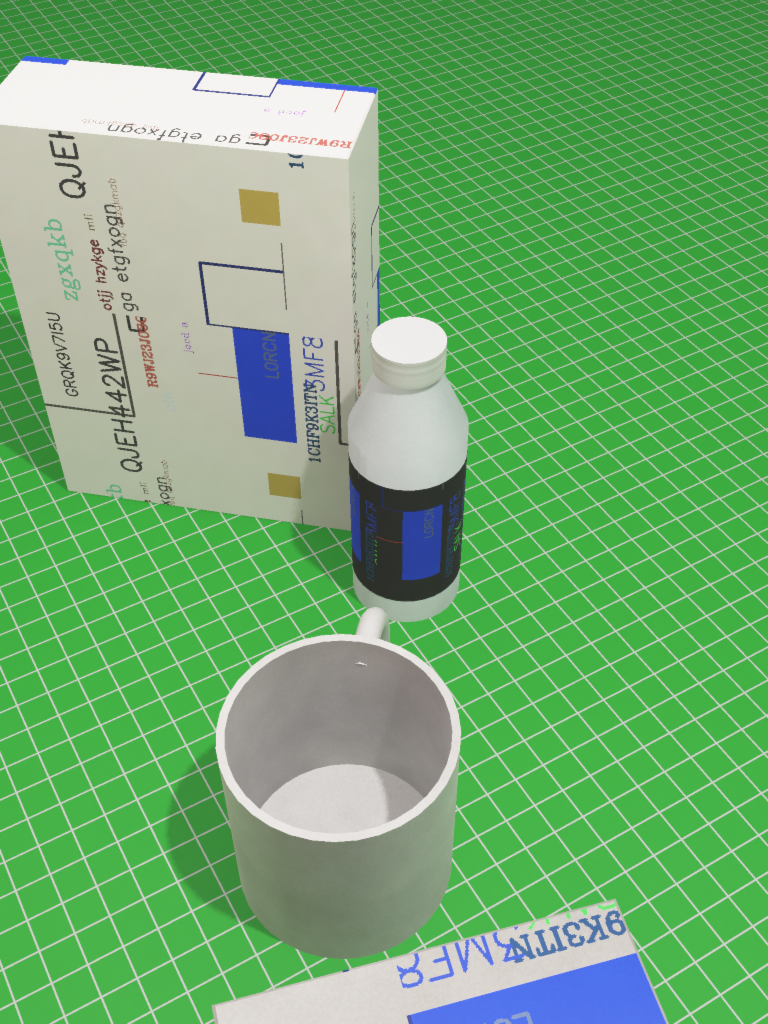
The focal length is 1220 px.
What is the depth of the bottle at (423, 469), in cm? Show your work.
Actual size ≈ 4.9 cm
Edges: (349, 469), (465, 469)
Apparent size = 465 − 349 = 116 px
Distance = focal length × actual size / apparent size = 1220 × 4.9 / 116 = 51.5 cm
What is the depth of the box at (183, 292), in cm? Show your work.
Actual size ≈ 16.5 cm
Edges: (11, 277), (379, 310)
Apparent size = √((379 − 11)² + (310 − 277)²) = 369 px
Distance = focal length × actual size / apparent size = 1220 × 16.5 / 369 = 54.6 cm
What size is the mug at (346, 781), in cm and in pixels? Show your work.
Actual size ≈ 12.1 cm
Edges: (319, 636), (378, 952)
Apparent size = √((378 − 319)² + (952 − 636)²) = 321 px
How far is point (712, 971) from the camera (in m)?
0.456
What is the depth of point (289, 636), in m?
0.567
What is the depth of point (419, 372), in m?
0.478
